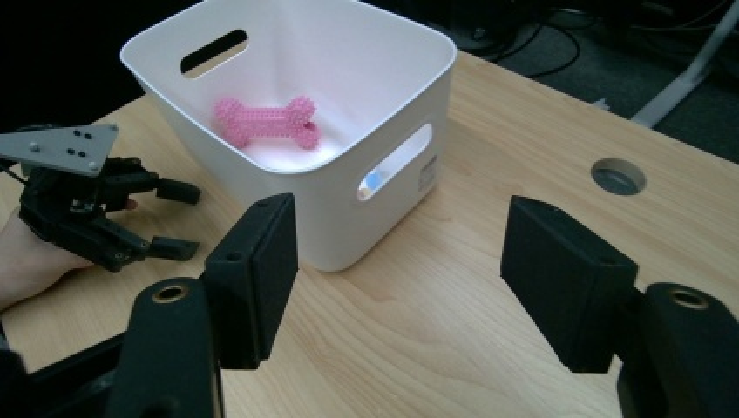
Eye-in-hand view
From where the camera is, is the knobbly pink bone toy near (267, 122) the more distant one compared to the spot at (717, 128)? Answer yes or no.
no
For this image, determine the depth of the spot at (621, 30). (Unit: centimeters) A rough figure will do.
155 cm
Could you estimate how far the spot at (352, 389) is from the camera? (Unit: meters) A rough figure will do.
0.28 m
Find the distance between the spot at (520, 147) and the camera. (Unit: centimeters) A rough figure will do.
41 cm
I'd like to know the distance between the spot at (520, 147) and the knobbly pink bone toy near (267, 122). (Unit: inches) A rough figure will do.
11 in
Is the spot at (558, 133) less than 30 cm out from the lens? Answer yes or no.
no
